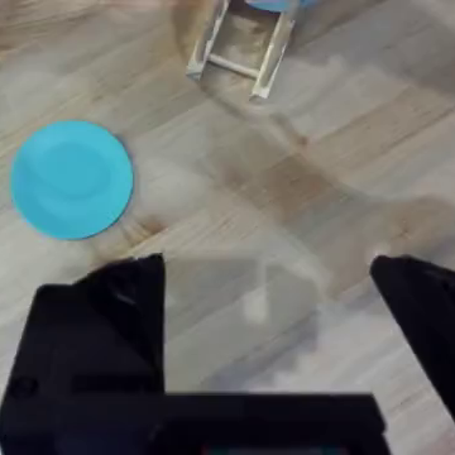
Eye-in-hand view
width of the teal plate near x=71, y=171?
1) 6.4 centimeters
2) 11.5 centimeters
3) 20.7 centimeters
2
Estimate the camera's range to the teal plate near x=71, y=171.
1) 94.5 centimeters
2) 43.8 centimeters
3) 20.3 centimeters
2
